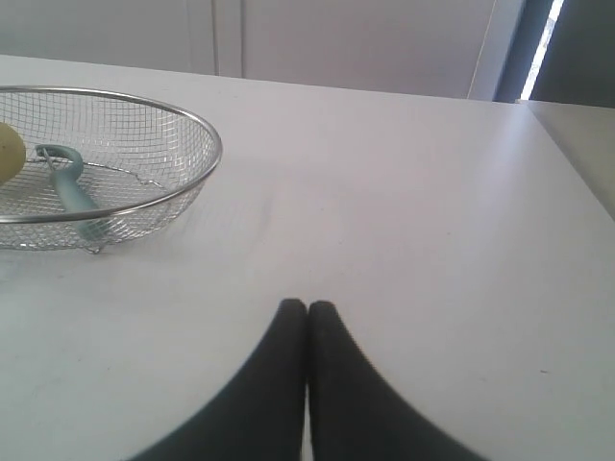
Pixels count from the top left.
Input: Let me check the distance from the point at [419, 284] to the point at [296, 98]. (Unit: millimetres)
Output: 387 mm.
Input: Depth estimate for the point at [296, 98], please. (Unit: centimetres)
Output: 67.4 cm.
